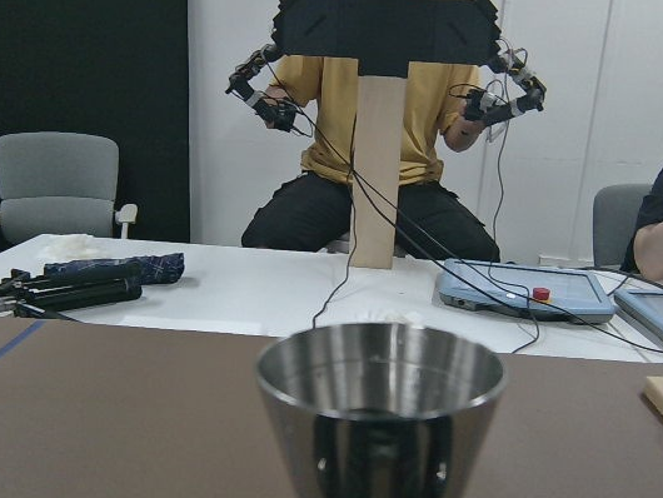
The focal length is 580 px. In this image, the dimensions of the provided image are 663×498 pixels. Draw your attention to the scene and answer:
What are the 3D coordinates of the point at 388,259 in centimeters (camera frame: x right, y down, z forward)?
(12.1, 2.3, 123.4)

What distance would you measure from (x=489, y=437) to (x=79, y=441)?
1.080 feet

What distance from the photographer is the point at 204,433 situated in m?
0.466

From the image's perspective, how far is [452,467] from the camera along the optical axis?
9.9cm

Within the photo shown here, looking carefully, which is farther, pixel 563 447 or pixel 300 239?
pixel 300 239

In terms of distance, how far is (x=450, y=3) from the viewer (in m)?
1.093

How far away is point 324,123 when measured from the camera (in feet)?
5.487

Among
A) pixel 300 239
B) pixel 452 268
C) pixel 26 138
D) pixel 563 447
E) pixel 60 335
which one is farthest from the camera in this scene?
pixel 26 138

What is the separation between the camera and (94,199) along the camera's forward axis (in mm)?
2221

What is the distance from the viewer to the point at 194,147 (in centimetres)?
243.1

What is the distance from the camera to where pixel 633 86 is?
2.359 metres

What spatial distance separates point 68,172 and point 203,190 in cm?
53.9

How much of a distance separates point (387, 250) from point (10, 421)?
2.824 feet

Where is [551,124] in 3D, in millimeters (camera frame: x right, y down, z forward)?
(907, -515, 2413)

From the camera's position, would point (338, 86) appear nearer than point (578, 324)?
No

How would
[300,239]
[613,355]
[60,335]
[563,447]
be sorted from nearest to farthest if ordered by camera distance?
[563,447]
[60,335]
[613,355]
[300,239]

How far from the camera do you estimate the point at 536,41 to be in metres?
2.316

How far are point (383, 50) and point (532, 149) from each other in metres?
1.512

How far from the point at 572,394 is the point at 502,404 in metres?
0.078

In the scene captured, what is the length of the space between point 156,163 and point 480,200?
1358 mm

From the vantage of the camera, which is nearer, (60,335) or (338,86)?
(60,335)

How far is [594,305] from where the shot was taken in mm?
1005

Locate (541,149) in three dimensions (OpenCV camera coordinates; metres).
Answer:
(0.876, -0.416, 2.442)
